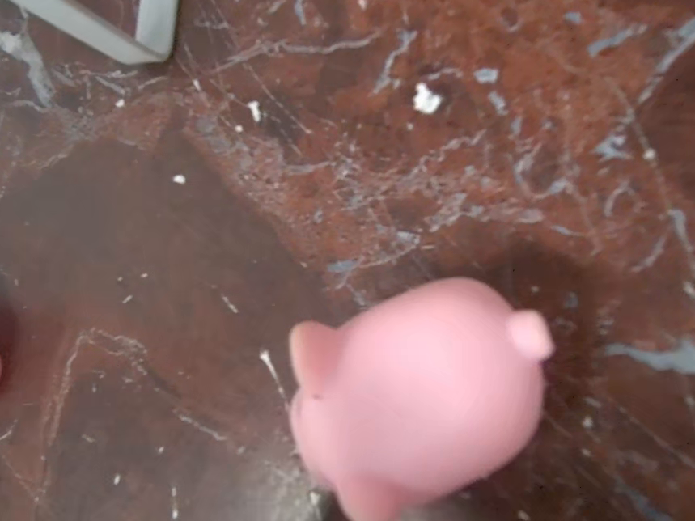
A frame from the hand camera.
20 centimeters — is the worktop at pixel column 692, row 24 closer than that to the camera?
yes
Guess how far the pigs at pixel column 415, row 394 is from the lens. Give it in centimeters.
8.2
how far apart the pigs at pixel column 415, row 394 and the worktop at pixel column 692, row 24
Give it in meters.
0.077
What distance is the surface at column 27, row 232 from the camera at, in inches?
6.3
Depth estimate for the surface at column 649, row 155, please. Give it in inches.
3.8
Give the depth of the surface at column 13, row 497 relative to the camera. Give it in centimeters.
15.1
